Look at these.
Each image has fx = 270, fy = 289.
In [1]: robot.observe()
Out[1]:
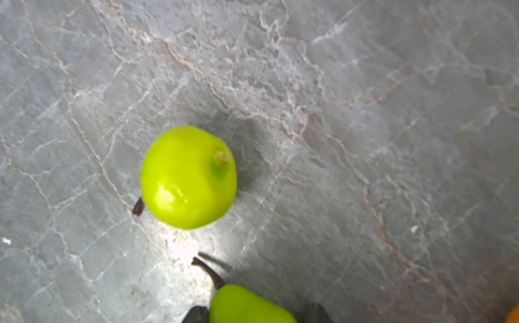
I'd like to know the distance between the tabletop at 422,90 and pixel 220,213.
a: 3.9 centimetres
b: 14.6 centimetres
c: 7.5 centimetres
c
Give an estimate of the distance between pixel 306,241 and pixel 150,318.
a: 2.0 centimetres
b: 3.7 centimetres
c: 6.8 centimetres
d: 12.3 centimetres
c
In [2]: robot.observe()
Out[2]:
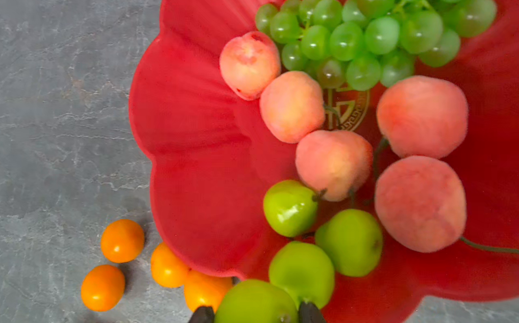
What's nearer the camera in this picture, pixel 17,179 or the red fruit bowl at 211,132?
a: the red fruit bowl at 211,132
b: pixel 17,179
a
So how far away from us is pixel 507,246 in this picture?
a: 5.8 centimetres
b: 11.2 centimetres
b
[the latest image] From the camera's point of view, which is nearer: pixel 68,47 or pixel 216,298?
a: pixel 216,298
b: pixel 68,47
a
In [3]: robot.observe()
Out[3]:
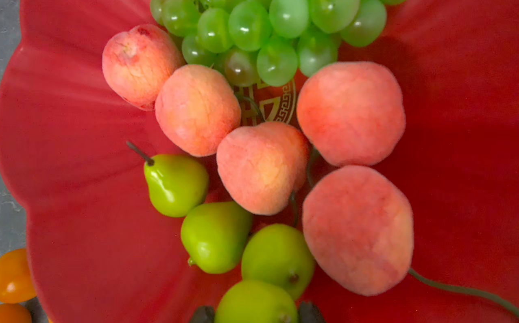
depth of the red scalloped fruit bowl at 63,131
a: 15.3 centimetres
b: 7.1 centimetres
a
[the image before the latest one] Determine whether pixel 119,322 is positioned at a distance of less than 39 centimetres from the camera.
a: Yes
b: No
a
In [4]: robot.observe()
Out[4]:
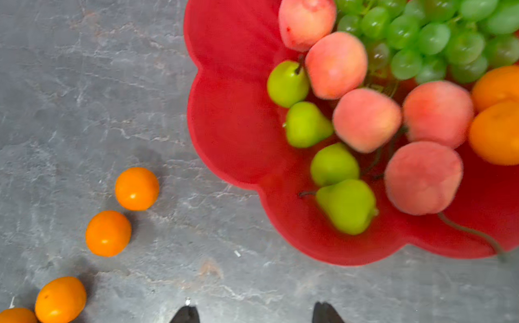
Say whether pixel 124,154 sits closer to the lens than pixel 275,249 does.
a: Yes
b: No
b
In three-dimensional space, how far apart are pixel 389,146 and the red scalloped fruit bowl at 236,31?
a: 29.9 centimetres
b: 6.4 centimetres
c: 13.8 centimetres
c
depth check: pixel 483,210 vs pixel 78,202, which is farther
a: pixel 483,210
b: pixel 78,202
b
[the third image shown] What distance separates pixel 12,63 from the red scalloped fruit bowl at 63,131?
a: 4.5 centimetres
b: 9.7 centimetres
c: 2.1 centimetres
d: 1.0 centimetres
a
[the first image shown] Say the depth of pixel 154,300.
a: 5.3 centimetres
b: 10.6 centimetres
b
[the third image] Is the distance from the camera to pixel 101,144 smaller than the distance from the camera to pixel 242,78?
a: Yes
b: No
b
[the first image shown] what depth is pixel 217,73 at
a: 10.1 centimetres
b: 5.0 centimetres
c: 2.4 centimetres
a
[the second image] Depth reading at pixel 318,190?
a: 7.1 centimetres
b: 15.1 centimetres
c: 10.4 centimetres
b
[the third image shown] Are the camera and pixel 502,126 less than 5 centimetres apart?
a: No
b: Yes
a
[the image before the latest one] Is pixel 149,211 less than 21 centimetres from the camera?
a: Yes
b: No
a
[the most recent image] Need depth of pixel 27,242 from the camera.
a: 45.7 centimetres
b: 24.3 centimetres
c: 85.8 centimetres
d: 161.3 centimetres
b
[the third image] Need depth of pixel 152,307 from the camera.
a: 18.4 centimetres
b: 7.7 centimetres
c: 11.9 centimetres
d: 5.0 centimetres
c
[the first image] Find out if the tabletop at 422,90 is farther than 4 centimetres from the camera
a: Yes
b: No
a
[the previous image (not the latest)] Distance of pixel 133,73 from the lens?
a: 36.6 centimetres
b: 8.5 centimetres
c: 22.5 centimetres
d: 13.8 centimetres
d
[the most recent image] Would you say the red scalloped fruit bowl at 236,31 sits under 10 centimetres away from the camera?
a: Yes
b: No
b
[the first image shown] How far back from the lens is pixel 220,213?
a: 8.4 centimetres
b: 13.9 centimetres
a
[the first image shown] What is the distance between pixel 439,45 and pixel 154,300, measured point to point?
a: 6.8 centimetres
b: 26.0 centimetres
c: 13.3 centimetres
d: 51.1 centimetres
c
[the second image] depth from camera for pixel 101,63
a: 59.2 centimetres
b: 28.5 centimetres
b
